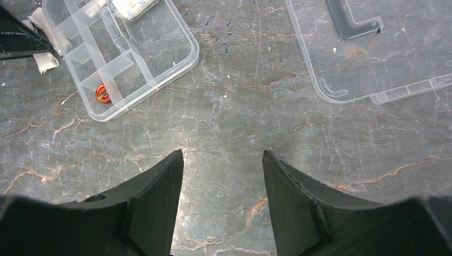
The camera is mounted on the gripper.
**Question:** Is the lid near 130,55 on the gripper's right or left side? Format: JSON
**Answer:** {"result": "left"}

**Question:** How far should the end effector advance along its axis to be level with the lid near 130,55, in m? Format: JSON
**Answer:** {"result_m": 0.185}

